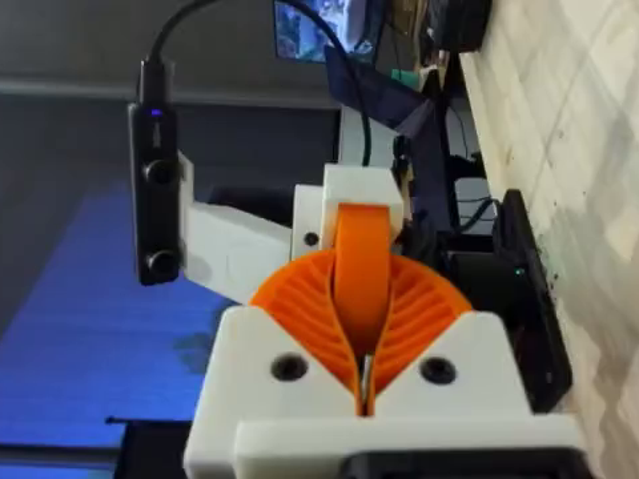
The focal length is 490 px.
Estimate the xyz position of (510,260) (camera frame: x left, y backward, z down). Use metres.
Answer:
(-0.169, -0.420, 0.018)

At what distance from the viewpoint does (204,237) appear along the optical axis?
30.1 centimetres

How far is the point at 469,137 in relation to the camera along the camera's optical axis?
3.570 feet

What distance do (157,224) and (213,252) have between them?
0.120ft

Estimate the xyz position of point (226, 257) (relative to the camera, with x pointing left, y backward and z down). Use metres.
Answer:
(0.056, -0.300, 0.011)

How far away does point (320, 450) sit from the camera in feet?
0.224

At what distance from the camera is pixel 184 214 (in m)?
0.301

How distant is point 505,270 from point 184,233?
26.6cm

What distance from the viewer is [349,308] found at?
105mm

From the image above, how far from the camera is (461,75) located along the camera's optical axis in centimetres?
95.8

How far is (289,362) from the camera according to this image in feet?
0.285

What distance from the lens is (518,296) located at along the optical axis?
399mm

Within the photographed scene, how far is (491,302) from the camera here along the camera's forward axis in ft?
1.306

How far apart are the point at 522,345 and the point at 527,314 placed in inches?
1.08

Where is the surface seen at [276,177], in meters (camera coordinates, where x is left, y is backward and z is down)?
(0.158, -1.817, -0.230)
